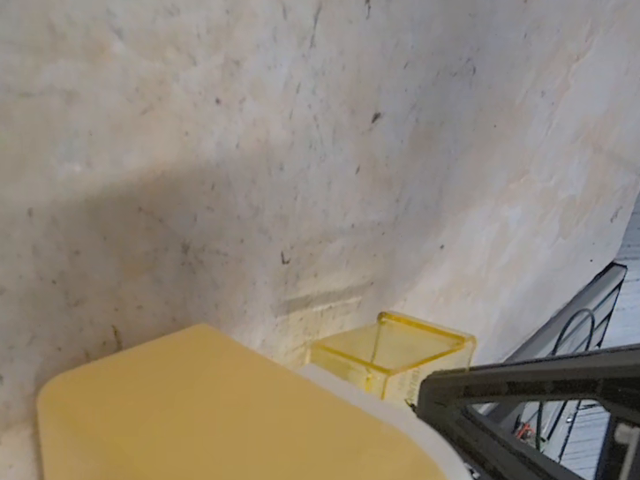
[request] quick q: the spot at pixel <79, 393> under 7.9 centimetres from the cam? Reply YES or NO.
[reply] NO.
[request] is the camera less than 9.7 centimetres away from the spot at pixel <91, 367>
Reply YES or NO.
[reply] NO.
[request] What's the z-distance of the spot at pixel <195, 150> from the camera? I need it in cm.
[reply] 13.9 centimetres.
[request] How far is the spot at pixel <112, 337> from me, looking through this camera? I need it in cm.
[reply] 13.1 centimetres.
